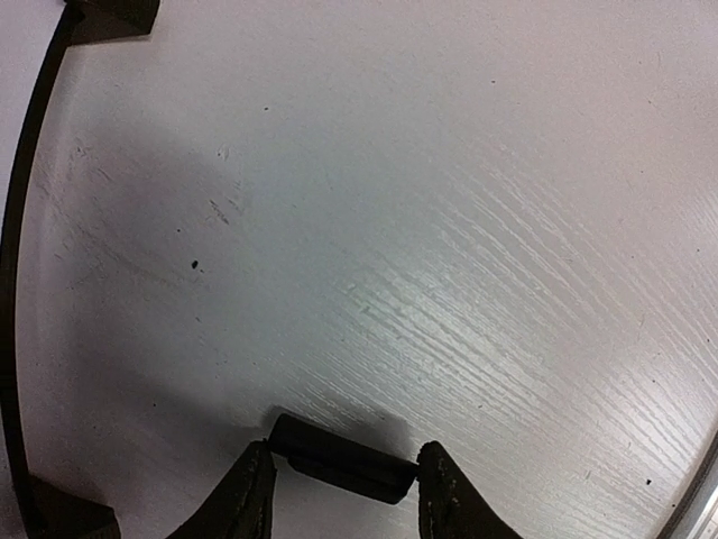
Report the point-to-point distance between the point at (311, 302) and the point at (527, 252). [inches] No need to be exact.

Roughly 3 in

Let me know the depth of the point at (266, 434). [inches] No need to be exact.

Roughly 4 in

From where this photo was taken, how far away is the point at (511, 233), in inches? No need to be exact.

Roughly 4 in

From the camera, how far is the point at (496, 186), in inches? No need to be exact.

Roughly 4 in

